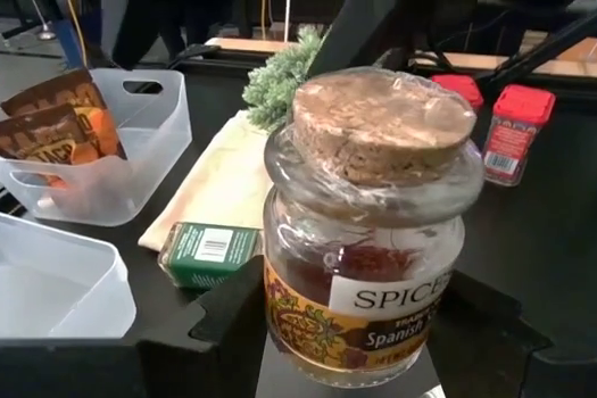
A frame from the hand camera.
A time-of-flight sensor at the camera times light round trips. Which gives the shorter round trip: the jar or the lid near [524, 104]?
=> The jar.
If the rule is 'grab the lid unless it is closer to the camera than the jar', should the lid be grabbed?
=> Yes.
If the lid is towed to the right on screen, is it being pulled toward the jar?
=> No.
If this photo were flipped left-to-right, would the jar appear to the right or left of the lid?
=> Right.
